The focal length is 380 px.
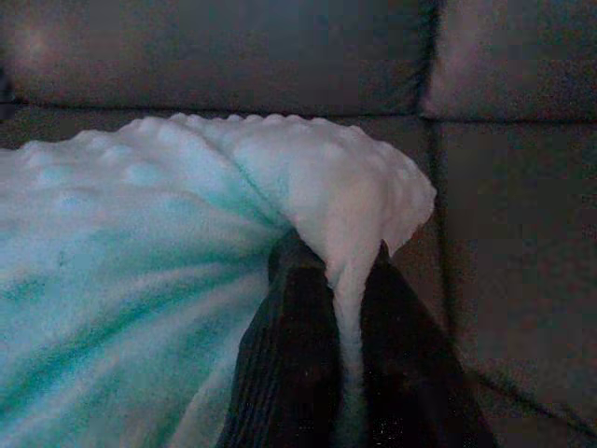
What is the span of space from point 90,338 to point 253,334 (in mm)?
37

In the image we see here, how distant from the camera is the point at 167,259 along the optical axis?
89 millimetres

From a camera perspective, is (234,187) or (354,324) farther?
(234,187)

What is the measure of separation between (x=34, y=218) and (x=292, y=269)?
0.067 meters

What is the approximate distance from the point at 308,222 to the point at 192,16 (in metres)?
0.374

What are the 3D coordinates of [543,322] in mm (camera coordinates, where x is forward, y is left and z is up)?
(342, -223, -93)

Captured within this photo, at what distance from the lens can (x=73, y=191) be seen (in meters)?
0.098

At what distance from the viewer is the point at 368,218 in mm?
74

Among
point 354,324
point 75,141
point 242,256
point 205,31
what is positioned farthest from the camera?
point 205,31

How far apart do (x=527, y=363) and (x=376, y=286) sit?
0.336 m

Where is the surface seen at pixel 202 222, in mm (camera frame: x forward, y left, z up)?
(94, 24, -1)

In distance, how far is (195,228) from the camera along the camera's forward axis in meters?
0.093

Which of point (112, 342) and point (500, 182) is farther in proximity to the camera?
point (500, 182)

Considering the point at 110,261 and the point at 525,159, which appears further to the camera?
the point at 525,159

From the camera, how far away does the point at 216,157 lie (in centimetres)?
10.7

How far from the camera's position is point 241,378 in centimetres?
6.2

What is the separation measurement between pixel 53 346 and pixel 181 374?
2.6 cm

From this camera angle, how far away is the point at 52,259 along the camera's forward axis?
8.1 cm

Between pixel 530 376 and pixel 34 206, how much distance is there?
372 mm

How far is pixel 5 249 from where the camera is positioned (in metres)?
0.082

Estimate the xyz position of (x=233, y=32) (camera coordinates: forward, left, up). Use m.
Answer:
(0.377, 0.066, 0.190)

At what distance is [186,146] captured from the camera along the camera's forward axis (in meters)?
0.114

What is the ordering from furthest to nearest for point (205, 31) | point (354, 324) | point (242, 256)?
point (205, 31)
point (242, 256)
point (354, 324)
